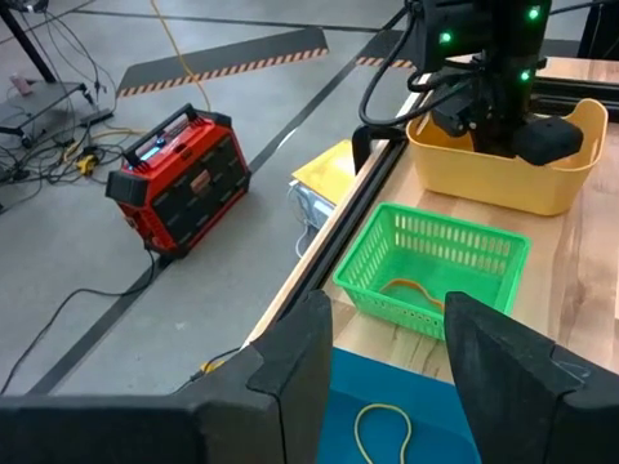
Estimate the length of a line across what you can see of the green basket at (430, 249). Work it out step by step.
Actual size ≈ 11.5 cm
Edges: (413, 329), (444, 216)
Apparent size = √((444 − 413)² + (329 − 216)²) = 117 px
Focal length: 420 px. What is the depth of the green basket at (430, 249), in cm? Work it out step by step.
Distance from the camera = focal length × actual size ÷ apparent size = 420 × 11.5 ÷ 117 = 41.3 cm
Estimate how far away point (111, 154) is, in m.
2.259
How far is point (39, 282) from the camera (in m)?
1.686
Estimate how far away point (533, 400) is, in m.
0.064
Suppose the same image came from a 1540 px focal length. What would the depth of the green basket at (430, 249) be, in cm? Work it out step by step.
Distance from the camera = focal length × actual size ÷ apparent size = 1540 × 11.5 ÷ 117 = 151.4 cm
